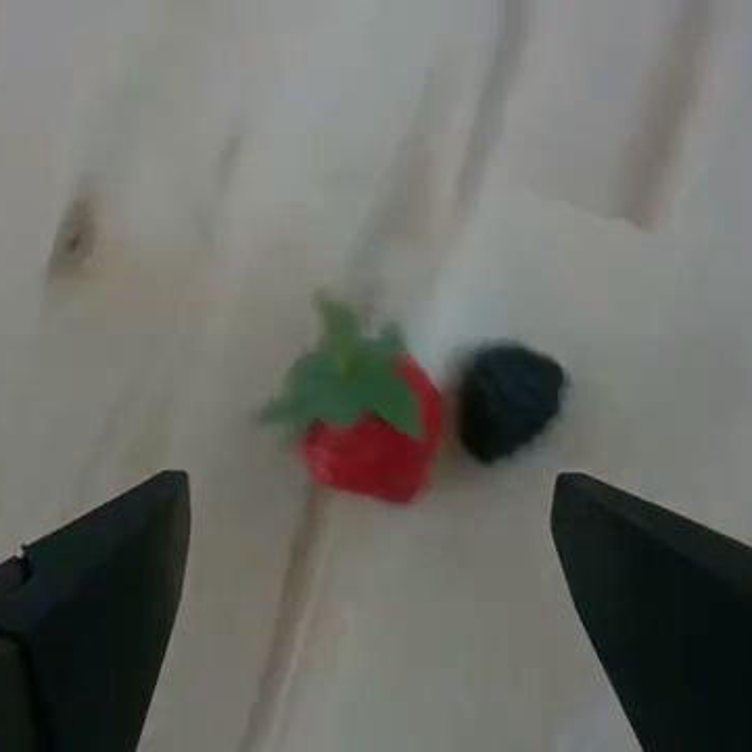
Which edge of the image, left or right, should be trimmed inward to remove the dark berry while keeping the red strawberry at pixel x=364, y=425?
right
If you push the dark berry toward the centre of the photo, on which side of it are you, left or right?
right
